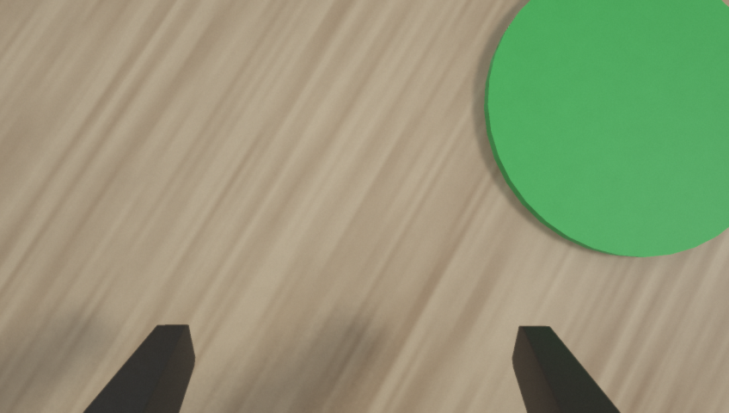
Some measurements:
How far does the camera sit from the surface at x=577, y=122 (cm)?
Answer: ~14.8 cm.
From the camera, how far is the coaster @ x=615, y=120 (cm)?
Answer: ~14.8 cm.
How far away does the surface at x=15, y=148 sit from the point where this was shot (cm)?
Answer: ~14.2 cm.
